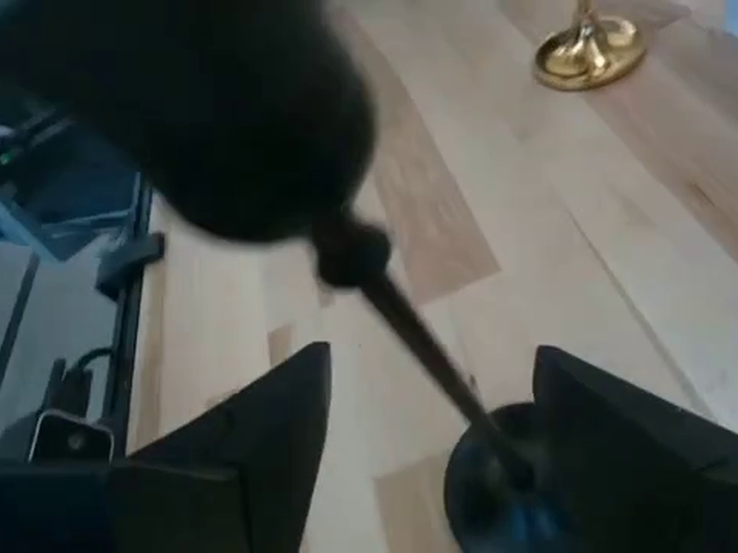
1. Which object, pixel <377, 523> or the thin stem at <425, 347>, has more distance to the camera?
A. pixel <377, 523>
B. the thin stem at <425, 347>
A
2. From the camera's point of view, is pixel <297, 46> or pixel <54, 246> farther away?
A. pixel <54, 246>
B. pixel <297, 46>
A
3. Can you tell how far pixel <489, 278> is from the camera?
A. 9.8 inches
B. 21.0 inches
A
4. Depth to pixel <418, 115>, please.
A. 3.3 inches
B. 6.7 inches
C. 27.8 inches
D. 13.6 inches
D
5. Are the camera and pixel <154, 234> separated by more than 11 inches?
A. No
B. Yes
B
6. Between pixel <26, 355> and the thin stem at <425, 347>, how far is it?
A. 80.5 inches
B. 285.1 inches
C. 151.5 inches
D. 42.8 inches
A
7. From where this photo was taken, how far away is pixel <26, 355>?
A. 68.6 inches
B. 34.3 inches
A
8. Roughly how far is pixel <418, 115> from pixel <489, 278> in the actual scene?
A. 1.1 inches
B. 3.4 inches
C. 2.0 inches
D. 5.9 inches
D
